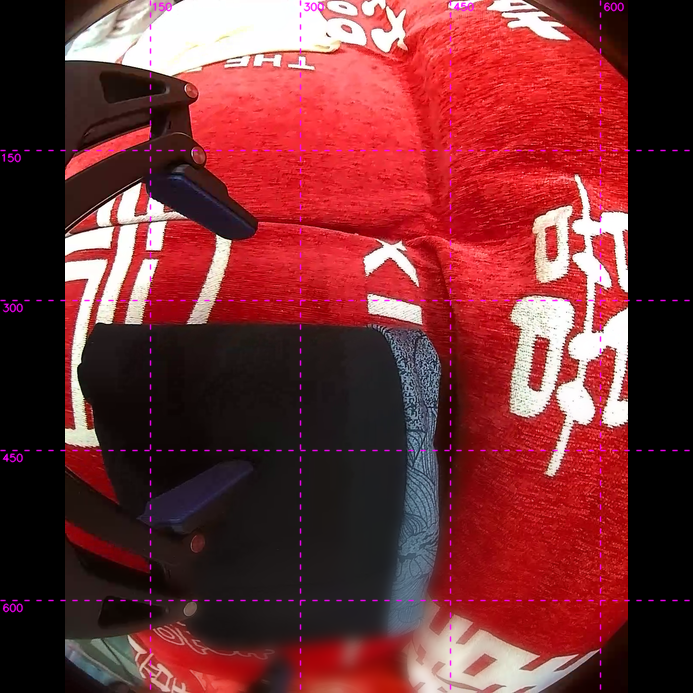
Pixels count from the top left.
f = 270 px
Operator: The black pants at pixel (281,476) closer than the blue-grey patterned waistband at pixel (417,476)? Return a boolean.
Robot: True
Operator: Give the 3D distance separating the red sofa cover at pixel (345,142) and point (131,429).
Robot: 27.7 centimetres
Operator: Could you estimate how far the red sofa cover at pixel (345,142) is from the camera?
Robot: 19.9 centimetres
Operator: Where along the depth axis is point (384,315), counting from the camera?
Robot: 21.2 centimetres
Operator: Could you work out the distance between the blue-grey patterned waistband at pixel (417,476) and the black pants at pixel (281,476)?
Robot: 7.8 centimetres
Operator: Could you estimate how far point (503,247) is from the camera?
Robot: 16.6 centimetres
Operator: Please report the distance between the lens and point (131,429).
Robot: 9.4 centimetres
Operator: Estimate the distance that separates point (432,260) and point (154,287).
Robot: 24.4 centimetres
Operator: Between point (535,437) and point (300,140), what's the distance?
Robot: 29.1 centimetres
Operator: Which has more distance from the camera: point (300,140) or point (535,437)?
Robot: Point (300,140)
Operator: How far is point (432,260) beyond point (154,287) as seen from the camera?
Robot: 6.9 centimetres
